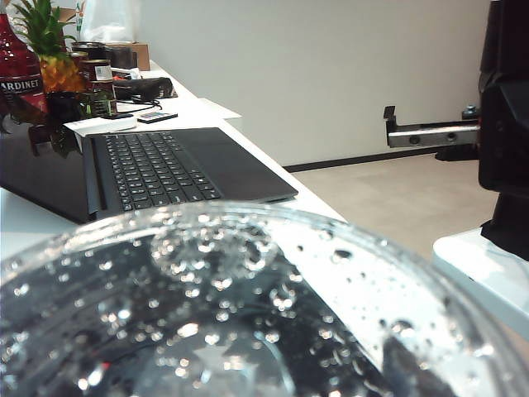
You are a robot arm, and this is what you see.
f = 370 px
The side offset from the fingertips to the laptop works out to 180 millimetres left.
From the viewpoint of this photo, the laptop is 466 millimetres away.
